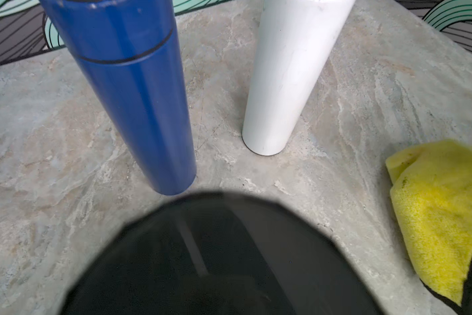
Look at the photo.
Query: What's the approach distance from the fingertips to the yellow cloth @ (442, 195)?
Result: 0.130 metres.
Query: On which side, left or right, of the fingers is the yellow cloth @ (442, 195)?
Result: Right.
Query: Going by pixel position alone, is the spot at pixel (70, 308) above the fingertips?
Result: No.
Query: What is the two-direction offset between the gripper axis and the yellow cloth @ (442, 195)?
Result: Right 0.239 metres, then down 0.063 metres.
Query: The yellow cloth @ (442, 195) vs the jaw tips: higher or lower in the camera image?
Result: Higher.
